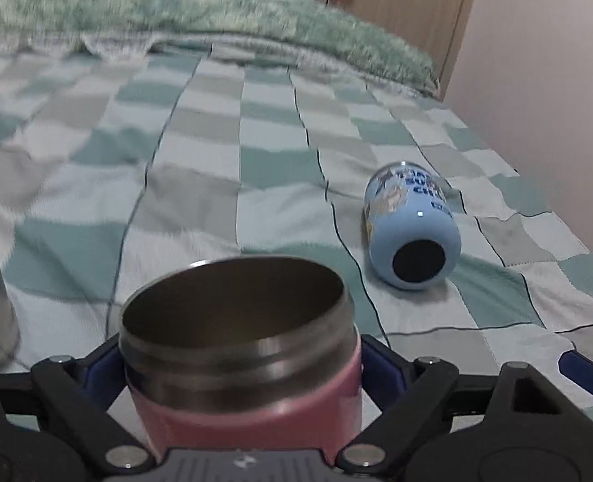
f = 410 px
I'd like the distance from the camera to the spot at pixel (166, 4). A rough figure will do. About 85 cm
How far does the spot at pixel (556, 329) sit from the spot at pixel (549, 73)? A rough figure will do. About 175 cm
Where in the image do you see a checked bedspread, and how far from the camera (in cm)? (194, 158), 45 cm
Locate the light blue cup and estimate the distance from the camera (cm). (409, 226), 32 cm
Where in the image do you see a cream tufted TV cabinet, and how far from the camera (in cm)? Not in frame
How far is the pink cup near (248, 411) from where the picture was taken? A rough figure will do. About 10 cm
